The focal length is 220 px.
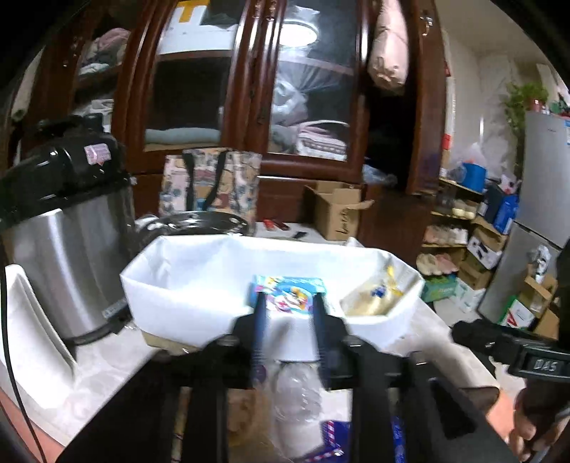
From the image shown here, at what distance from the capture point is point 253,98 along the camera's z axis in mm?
537

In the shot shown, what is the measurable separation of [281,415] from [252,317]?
0.150m

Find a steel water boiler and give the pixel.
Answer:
(64, 249)

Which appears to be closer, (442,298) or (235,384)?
(235,384)

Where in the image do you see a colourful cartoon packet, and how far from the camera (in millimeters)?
(289,296), 248 millimeters

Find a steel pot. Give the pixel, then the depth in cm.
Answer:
[200,221], 45.4 cm

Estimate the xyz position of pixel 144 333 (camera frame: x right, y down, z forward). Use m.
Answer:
(-0.163, 0.103, 0.195)

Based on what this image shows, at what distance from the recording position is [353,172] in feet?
2.258

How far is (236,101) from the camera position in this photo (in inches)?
20.68

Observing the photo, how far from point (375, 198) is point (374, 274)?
470mm

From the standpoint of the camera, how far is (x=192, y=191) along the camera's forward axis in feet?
1.612

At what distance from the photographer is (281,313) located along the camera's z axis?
0.167m

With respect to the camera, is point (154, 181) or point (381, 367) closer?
point (381, 367)

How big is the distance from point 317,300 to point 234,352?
5.3 cm

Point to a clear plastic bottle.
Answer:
[296, 388]

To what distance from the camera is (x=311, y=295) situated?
9.90 inches

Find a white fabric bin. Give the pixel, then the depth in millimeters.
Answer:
[200, 285], 295 millimeters

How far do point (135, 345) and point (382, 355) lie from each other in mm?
279

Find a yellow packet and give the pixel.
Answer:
[374, 296]

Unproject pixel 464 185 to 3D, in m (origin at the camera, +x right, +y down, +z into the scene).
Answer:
(1.113, -0.364, 1.021)

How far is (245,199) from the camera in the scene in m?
0.508

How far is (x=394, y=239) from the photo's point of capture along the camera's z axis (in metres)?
0.809

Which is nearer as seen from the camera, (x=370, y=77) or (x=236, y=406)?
(x=236, y=406)
